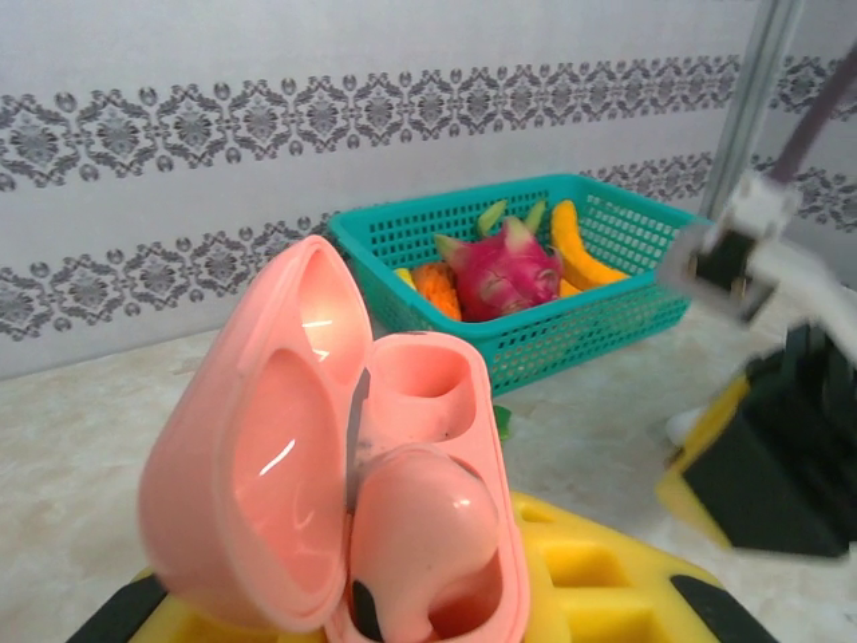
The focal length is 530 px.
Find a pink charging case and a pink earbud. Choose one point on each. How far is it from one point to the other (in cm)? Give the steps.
Pink charging case: at (245, 521), depth ≈ 4.9 cm
Pink earbud: at (426, 519), depth ≈ 5.5 cm
Gap in the image plane ≈ 1.7 cm
Depth gap = 5.5 − 4.9 = 0.6 cm
Distance = √(gap in the image plane² + depth gap²) = √(1.7² + 0.6²) = 1.8 cm
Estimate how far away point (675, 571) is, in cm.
6.2
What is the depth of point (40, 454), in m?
0.405
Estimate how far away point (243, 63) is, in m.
0.457
